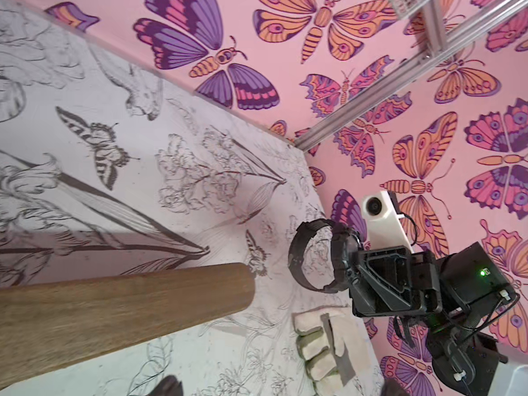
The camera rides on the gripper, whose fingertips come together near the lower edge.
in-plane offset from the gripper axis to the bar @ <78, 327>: 129mm to the left; 52mm down
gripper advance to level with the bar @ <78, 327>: 79mm
